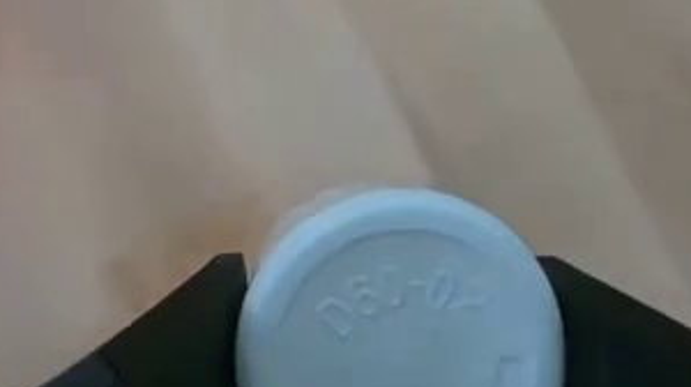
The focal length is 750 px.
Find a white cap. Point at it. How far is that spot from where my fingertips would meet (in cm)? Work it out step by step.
Where the fingertips would meet: at (391, 290), depth: about 11.0 cm
White cap: at (399, 325), depth: about 8.7 cm
Ahead = object depth - fingertip depth = 8.7 - 11.0 = -2.3 cm
Right of the fingertips: about -0.1 cm
Down from the fingertips: about 0.0 cm
Straight-line distance = sqrt(ahead^2 + right^2 + down^2) = sqrt((-2.3)^2 + (-0.1)^2 + 0.0^2) = 2.3 cm
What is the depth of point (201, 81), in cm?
19.7
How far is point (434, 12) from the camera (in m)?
0.199
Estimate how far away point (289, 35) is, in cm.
19.8
